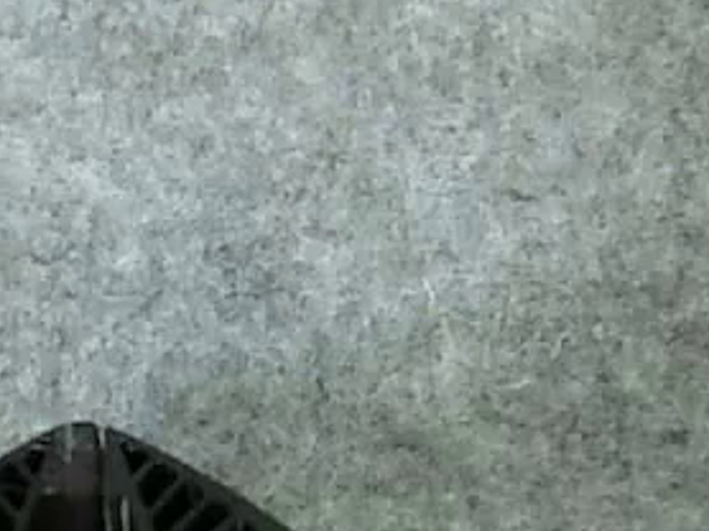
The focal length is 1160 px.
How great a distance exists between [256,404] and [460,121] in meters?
0.041

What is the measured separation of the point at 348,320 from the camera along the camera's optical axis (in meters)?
0.137

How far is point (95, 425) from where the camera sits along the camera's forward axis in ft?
0.423

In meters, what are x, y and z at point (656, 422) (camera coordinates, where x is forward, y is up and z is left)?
(0.140, -0.018, -0.033)

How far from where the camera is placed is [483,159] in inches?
5.55

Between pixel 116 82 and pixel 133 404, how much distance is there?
1.52 inches

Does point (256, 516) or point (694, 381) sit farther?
point (694, 381)

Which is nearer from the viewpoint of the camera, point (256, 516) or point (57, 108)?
point (256, 516)

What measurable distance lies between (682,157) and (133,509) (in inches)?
2.99

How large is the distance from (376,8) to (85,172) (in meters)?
0.040

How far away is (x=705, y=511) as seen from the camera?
139mm

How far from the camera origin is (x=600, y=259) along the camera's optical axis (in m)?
0.141

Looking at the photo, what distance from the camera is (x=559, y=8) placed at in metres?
0.144

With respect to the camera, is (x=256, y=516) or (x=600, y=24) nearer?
(x=256, y=516)

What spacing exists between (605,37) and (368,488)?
0.195ft

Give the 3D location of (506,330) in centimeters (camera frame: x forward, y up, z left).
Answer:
(13.9, -0.8, -1.7)

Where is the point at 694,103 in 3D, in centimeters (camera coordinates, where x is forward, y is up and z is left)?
(14.4, 1.9, -3.9)

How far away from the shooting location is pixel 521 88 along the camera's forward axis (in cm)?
14.2

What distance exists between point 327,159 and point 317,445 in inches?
1.32

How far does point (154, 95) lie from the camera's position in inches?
5.43

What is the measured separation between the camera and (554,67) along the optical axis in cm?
14.3
